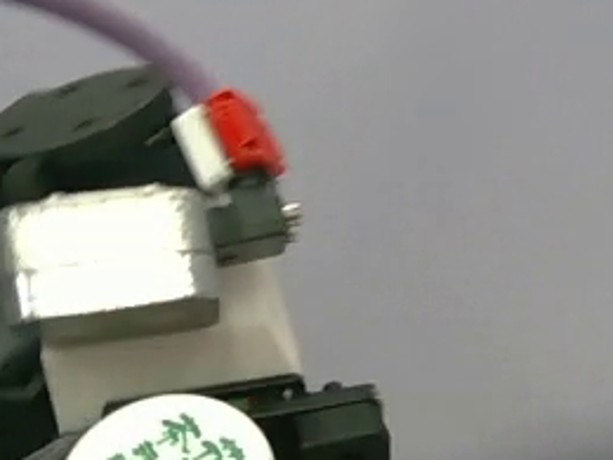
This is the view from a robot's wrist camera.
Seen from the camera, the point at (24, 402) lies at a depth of three hundred eleven millimetres.
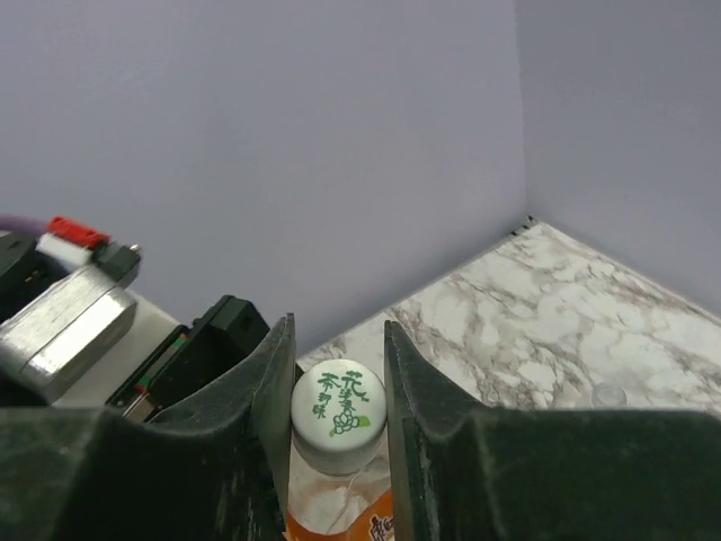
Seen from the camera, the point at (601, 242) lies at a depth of seven hundred eighty-five millimetres.
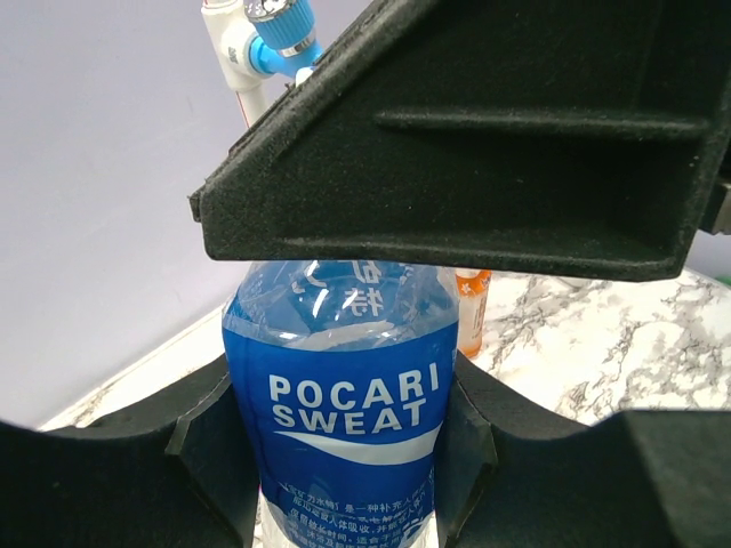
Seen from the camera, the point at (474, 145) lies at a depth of seventy-five millimetres.
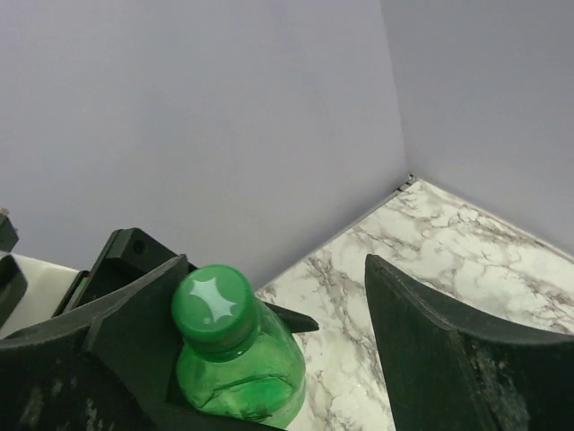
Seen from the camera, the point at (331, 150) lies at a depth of seven hundred eighty-one millimetres.
